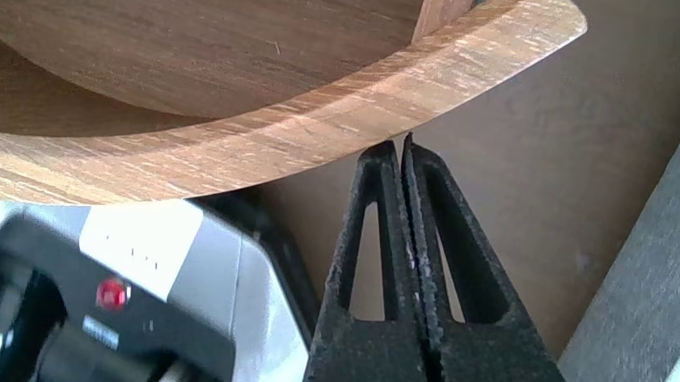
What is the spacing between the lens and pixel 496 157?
66.9 centimetres

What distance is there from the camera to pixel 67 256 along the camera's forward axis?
55.9 centimetres

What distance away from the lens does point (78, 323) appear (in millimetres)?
563

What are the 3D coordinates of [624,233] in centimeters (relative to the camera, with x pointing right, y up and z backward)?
(35.8, -5.4, -64.8)

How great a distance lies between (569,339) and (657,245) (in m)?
0.19

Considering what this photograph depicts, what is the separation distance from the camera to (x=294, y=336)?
52.1 centimetres

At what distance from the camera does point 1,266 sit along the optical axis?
1.998ft

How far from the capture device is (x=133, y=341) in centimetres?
55.4

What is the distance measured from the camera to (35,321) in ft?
2.09

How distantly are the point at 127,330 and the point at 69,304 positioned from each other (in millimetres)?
71

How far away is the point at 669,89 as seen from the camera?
0.62 meters

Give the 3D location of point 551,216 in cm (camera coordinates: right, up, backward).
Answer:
(27.1, -3.3, -66.2)

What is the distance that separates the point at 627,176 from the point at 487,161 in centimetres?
17.0

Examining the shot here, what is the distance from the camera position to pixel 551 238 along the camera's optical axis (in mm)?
664

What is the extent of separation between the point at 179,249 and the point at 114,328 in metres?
0.12

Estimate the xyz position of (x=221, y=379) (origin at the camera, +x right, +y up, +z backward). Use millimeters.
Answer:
(-122, -193, -539)

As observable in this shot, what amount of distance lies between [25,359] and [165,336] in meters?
0.24

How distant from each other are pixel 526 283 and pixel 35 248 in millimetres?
588
